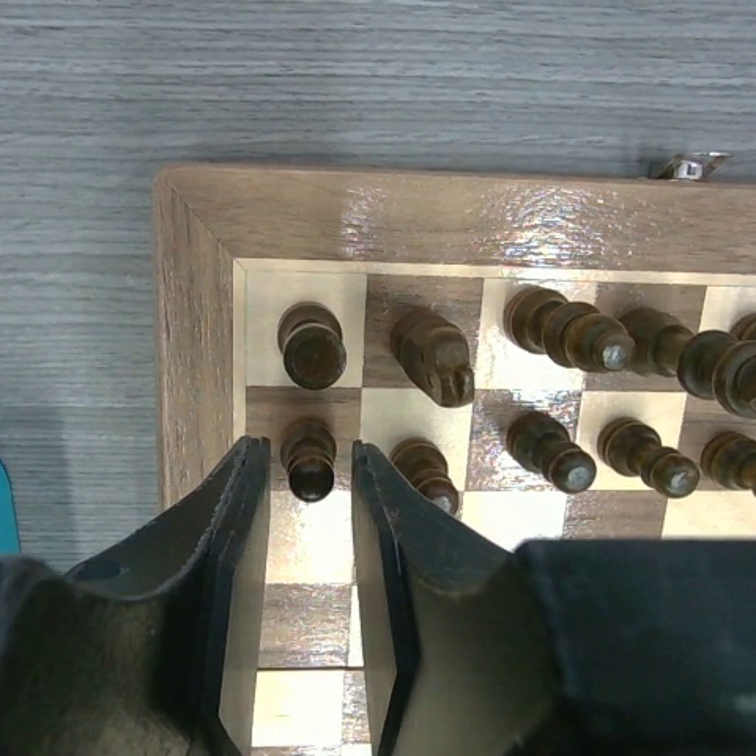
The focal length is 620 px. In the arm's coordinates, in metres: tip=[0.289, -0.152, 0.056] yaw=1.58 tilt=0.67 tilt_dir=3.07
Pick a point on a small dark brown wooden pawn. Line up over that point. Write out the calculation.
Small dark brown wooden pawn: at (421, 463)
Going straight down, the gripper lands at: (308, 456)
Gap right in the picture ≈ 0.029 m
Gap up in the picture ≈ -0.004 m
Picture right, in the arm's axes = (cos(yaw), sin(yaw)) = (cos(1.58), sin(1.58)) = (-0.009, 1.000)
Picture up, in the arm's axes = (-sin(yaw), cos(yaw)) = (-1.000, -0.009)
Move = gap right · picture right + gap up · picture up = 0.029 · (-0.009, 1.000) + (-0.004) · (-1.000, -0.009) = (0.004, 0.029) m
Target = tip + move = (0.289, -0.152) + (0.004, 0.029) = (0.293, -0.123) m
Length of the move = √(0.004² + 0.029²) = 0.029 m
Lined up already (within 0.02 m)? 0.029 ≥ 0.02, so no
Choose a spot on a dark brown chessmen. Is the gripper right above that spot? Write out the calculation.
Dark brown chessmen: at (427, 342)
Going straight down, the gripper lands at: (308, 456)
Gap right in the picture ≈ 0.024 m
Gap up in the picture ≈ 0.030 m
Picture right, in the arm's axes = (cos(yaw), sin(yaw)) = (cos(1.58), sin(1.58)) = (-0.009, 1.000)
Picture up, in the arm's axes = (-sin(yaw), cos(yaw)) = (-1.000, -0.009)
Move = gap right · picture right + gap up · picture up = 0.024 · (-0.009, 1.000) + 0.030 · (-1.000, -0.009) = (-0.030, 0.024) m
Target = tip + move = (0.289, -0.152) + (-0.030, 0.024) = (0.259, -0.128) m
Length of the move = √((-0.030)² + 0.024²) = 0.038 m
Lined up (within 0.02 m)? 0.038 ≥ 0.02, so no
